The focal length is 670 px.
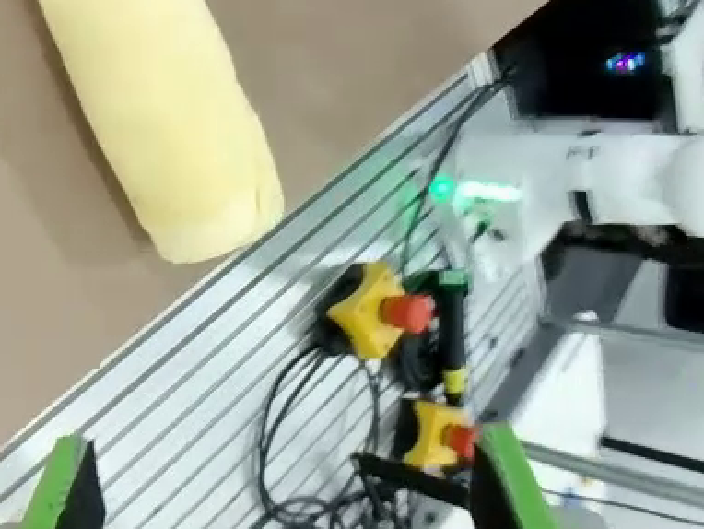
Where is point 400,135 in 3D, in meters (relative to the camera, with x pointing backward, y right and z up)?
(-0.780, 0.059, 0.152)

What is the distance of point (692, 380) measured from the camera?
2.521 m

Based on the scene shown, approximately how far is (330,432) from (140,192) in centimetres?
46.7

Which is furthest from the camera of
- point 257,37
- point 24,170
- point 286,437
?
point 286,437

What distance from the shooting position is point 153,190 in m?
0.329

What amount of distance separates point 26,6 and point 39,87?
45mm

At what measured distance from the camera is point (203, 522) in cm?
60.9

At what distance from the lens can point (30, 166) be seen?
32.1 centimetres

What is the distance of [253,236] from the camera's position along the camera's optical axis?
0.354m

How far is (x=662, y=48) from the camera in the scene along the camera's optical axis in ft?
5.162

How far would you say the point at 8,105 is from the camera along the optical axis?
12.09 inches

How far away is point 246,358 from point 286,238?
12.5 cm

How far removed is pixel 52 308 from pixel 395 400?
0.538 m

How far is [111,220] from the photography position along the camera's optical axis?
1.187 feet

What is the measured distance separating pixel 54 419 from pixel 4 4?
1.058 ft

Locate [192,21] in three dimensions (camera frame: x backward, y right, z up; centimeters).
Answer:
(-30.5, -7.6, 11.9)

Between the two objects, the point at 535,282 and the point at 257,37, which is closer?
the point at 257,37

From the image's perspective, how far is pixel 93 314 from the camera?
1.178ft

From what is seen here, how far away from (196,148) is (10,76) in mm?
108

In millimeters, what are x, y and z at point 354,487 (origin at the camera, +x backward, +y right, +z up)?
(-774, 7, -267)

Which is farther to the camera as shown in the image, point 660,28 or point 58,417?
point 660,28

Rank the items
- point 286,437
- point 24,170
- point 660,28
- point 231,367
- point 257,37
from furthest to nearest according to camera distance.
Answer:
point 660,28, point 286,437, point 231,367, point 257,37, point 24,170

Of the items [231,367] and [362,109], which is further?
[231,367]
